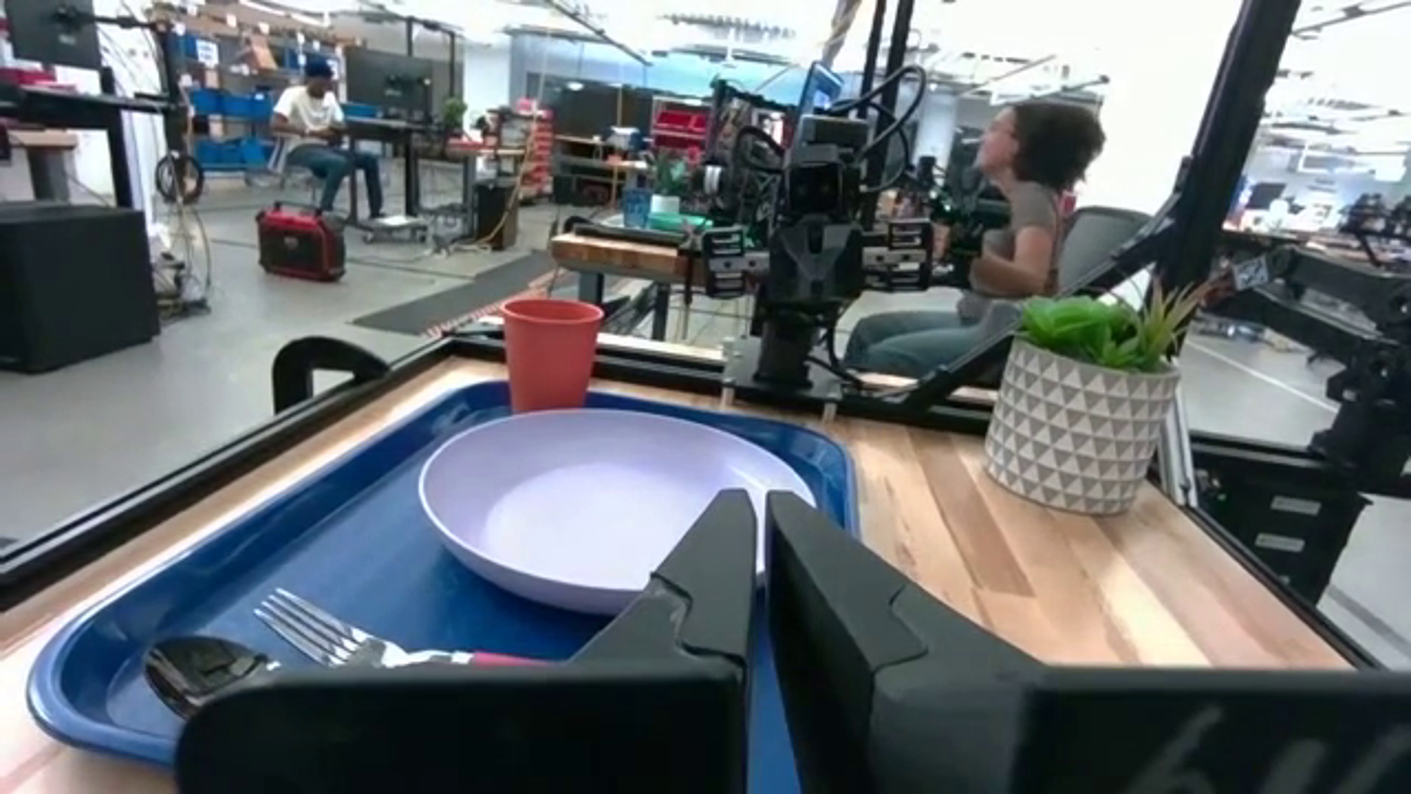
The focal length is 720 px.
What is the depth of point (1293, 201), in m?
4.358
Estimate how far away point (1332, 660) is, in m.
0.427
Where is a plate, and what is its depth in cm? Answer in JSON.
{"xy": [565, 492], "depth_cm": 48.5}
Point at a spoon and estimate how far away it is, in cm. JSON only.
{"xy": [199, 669], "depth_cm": 29.0}
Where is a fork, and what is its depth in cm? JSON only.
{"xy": [331, 640], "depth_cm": 34.2}
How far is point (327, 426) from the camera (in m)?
0.564
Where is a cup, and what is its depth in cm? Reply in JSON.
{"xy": [552, 327], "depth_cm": 51.4}
